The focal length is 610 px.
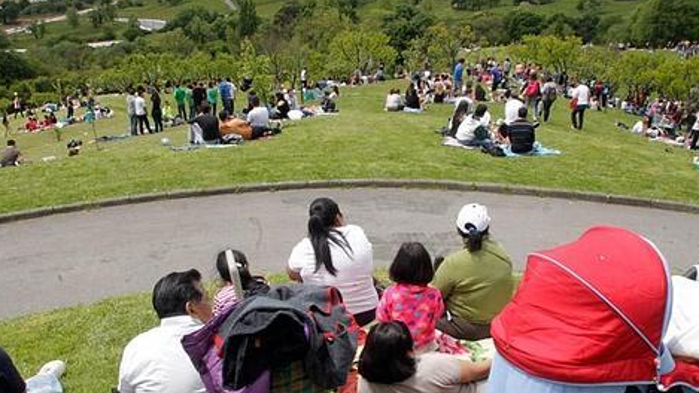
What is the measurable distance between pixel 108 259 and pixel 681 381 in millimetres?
8828

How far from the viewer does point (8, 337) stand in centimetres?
735

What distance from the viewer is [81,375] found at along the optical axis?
6.37 meters

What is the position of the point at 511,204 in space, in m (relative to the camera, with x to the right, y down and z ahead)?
(3.35, 0.16, 12.63)

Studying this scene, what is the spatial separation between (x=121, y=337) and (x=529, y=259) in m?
5.18

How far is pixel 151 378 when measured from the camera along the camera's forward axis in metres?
4.50

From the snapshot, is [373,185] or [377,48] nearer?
[373,185]

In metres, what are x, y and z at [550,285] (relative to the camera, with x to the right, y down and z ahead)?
(1.21, 0.53, 3.69)

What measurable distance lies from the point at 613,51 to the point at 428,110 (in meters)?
39.7

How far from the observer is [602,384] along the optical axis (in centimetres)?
344

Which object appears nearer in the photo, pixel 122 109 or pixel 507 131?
pixel 507 131

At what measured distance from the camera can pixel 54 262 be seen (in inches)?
397

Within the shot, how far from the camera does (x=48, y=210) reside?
1218 centimetres

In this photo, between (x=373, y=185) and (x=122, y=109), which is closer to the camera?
(x=373, y=185)

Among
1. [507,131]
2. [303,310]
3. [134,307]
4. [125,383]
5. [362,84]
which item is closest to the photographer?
[303,310]

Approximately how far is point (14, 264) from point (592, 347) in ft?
31.6

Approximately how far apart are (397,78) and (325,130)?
27.7 meters

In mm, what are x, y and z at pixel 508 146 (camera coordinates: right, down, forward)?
(4309, -1357, 16493)

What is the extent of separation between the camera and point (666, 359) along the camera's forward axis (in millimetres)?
3545

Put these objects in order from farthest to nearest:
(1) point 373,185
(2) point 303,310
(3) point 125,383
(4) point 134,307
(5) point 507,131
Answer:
(5) point 507,131 > (1) point 373,185 > (4) point 134,307 > (3) point 125,383 > (2) point 303,310

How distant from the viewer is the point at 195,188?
13088mm

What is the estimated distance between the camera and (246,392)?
143 inches

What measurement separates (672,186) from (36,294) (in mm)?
13180
